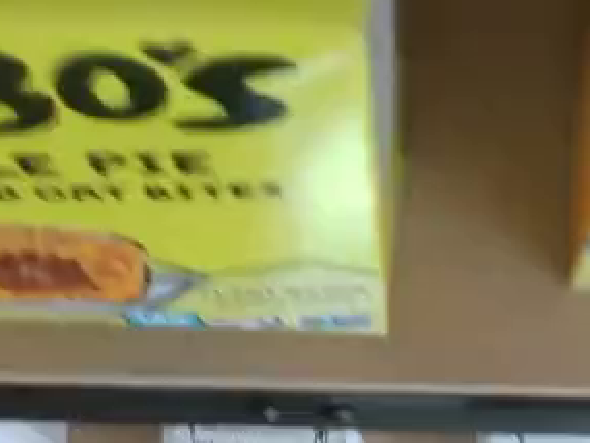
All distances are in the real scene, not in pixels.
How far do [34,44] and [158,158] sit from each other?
3.8 cm

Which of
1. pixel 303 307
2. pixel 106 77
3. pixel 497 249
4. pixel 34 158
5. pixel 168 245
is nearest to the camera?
pixel 106 77

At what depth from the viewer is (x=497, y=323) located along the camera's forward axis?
12.43 inches

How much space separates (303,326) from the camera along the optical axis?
1.021ft

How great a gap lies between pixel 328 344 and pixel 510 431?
79 mm

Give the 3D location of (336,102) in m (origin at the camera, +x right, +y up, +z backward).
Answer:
(0.007, 0.019, -0.201)

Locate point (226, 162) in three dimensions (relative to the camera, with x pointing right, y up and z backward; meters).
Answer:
(-0.012, 0.010, -0.223)

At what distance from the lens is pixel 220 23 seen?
0.606 ft

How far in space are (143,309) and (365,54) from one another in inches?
5.23

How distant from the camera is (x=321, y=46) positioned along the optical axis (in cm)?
18.6

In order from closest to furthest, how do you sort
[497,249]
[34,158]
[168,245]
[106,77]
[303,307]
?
1. [106,77]
2. [34,158]
3. [168,245]
4. [303,307]
5. [497,249]

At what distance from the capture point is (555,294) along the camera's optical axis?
0.316 meters

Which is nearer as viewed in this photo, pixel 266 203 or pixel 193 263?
pixel 266 203

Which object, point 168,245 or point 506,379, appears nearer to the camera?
point 168,245

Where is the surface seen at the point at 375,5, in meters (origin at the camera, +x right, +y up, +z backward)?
(0.013, 0.033, -0.198)

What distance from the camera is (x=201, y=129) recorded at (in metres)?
0.212

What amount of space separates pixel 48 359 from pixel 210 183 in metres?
0.113

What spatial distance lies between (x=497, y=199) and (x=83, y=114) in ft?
0.479

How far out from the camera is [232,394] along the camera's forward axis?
1.081 feet

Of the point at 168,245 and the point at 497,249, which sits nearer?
the point at 168,245

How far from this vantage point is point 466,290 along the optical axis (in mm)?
319

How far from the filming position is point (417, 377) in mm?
315

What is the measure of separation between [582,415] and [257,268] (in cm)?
11.8
